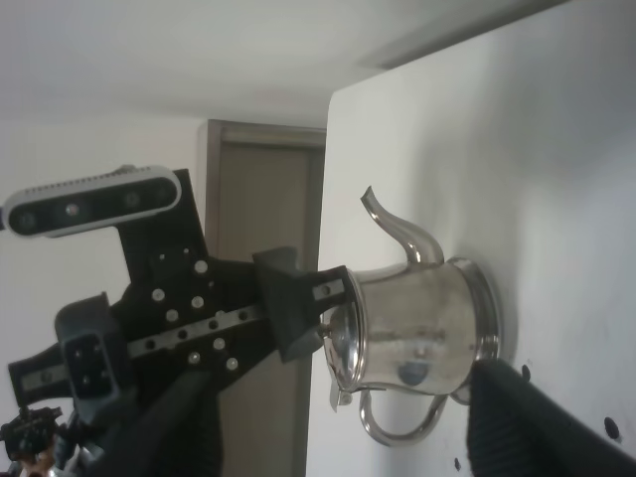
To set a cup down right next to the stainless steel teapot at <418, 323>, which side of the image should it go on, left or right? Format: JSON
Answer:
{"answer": "right"}
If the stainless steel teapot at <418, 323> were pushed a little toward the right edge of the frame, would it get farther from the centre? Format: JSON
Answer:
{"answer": "yes"}
